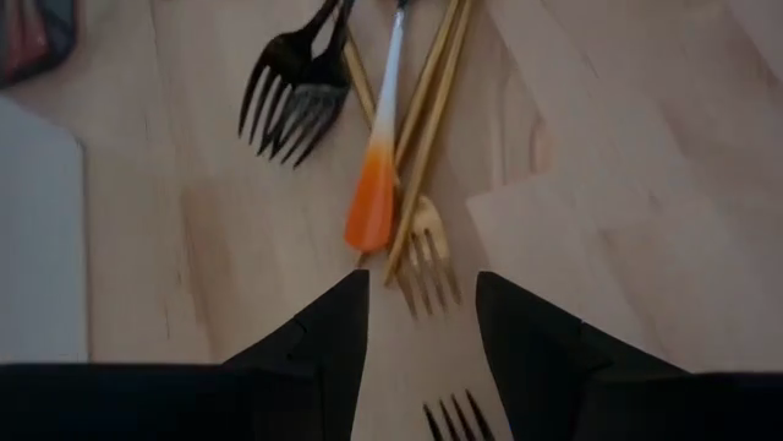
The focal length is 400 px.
Taking the top-left corner as the origin, which would have the minimum y pixel coordinate, the gold fork at (433, 265) or the black fork at (286, 55)? Answer: the black fork
If a tool sits on the left side of the black fork at (286, 55) in the camera's view and pushes it sideways, will the black fork at (286, 55) move away from the gripper? Answer: no
Pushing the black fork at (286, 55) over toward the gold fork at (433, 265): right or left, camera view? Answer: right
